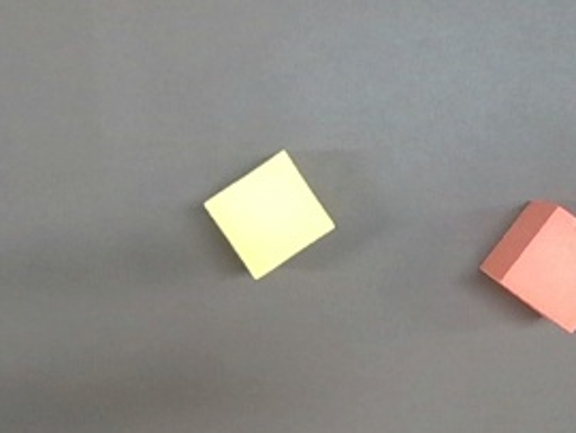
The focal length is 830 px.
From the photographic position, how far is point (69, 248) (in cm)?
58.9

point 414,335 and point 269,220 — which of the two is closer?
point 269,220

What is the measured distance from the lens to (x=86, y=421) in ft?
1.964

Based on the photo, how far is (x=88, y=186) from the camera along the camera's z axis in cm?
58.5

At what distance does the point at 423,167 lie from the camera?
0.586 meters

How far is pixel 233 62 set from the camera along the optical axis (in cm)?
57.9

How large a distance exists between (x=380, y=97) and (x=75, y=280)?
0.829 ft

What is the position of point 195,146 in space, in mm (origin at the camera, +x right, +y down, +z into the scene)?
(-65, -49, 584)

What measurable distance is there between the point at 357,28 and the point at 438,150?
0.102 m

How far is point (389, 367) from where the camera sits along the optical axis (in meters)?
0.597

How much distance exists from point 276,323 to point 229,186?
0.120m

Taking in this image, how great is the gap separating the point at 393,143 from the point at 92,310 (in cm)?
24.5

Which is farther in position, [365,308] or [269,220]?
[365,308]

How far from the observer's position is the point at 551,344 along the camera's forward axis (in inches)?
23.48

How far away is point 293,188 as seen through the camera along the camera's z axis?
0.529 meters

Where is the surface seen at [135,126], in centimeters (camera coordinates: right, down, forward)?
(-10.7, -6.2, 58.2)

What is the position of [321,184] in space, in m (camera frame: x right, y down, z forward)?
(0.023, -0.022, 0.587)

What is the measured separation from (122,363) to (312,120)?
0.222 metres

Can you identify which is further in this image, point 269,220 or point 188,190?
point 188,190

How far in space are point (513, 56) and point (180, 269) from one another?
277 millimetres

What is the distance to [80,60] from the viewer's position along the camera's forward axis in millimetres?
579
